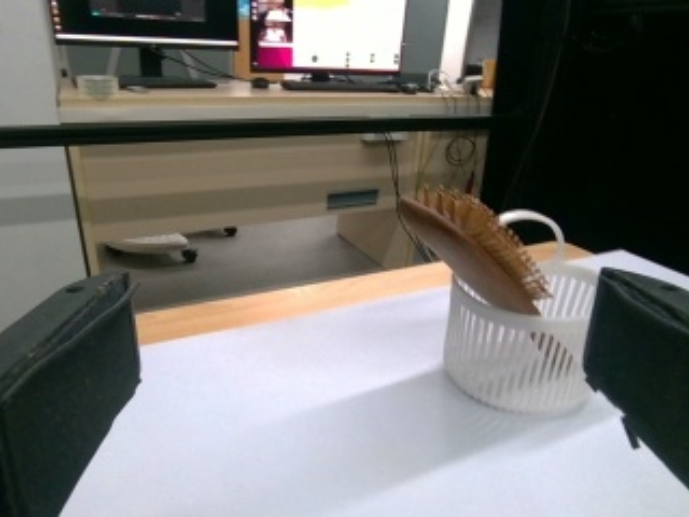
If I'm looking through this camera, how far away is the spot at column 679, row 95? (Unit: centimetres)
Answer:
134.4 cm
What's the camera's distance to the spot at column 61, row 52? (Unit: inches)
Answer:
59.6 in
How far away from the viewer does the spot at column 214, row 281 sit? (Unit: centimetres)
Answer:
182.4 cm
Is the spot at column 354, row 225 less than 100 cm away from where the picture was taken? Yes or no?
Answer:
no
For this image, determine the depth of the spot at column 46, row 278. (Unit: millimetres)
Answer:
1294 mm
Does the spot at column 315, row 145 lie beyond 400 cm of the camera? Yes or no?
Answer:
no
